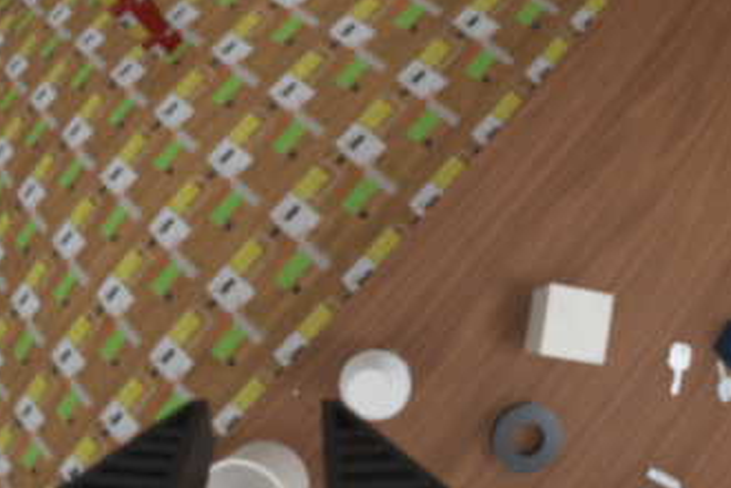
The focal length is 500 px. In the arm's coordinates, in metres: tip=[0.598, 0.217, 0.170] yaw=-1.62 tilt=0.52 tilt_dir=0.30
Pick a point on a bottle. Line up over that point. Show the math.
Bottle: pixel (375, 384)
Spot straight below the gripper: (360, 363)
Error right in the image ≈ 0.013 m
Error up in the image ≈ -0.013 m
Image right, in the arm's axes = (cos(yaw), sin(yaw)) = (cos(-1.62), sin(-1.62)) = (-0.049, -0.999)
Image up, in the arm's axes = (-sin(yaw), cos(yaw)) = (0.999, -0.049)
Move = error right × image right + error up × image up = 0.013 × (-0.049, -0.999) + (-0.013) × (0.999, -0.049) = (-0.014, -0.012) m
New position = tip + move = (0.598, 0.217) + (-0.014, -0.012) = (0.584, 0.205) m
Length of the move = √((-0.014)² + (-0.012)²) = 0.018 m
Lined up before the move (within 0.02 m)? 0.018 < 0.02, so yes
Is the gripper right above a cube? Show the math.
Cube: pixel (568, 322)
Spot straight below the gripper: (360, 363)
Error right in the image ≈ 0.172 m
Error up in the image ≈ 0.024 m
Image right, in the arm's axes = (cos(yaw), sin(yaw)) = (cos(-1.62), sin(-1.62)) = (-0.049, -0.999)
Image up, in the arm's axes = (-sin(yaw), cos(yaw)) = (0.999, -0.049)
Move = error right × image right + error up × image up = 0.172 × (-0.049, -0.999) + 0.024 × (0.999, -0.049) = (0.016, -0.173) m
New position = tip + move = (0.598, 0.217) + (0.016, -0.173) = (0.614, 0.044) m
Length of the move = √(0.016² + (-0.173)²) = 0.174 m
Lined up (within 0.02 m)? 0.174 ≥ 0.02, so no
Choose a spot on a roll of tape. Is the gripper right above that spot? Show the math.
Roll of tape: pixel (539, 451)
Spot straight below the gripper: (360, 363)
Error right in the image ≈ 0.158 m
Error up in the image ≈ -0.092 m
Image right, in the arm's axes = (cos(yaw), sin(yaw)) = (cos(-1.62), sin(-1.62)) = (-0.049, -0.999)
Image up, in the arm's axes = (-sin(yaw), cos(yaw)) = (0.999, -0.049)
Move = error right × image right + error up × image up = 0.158 × (-0.049, -0.999) + (-0.092) × (0.999, -0.049) = (-0.100, -0.153) m
New position = tip + move = (0.598, 0.217) + (-0.100, -0.153) = (0.498, 0.064) m
Length of the move = √((-0.100)² + (-0.153)²) = 0.183 m
Lined up (within 0.02 m)? 0.183 ≥ 0.02, so no
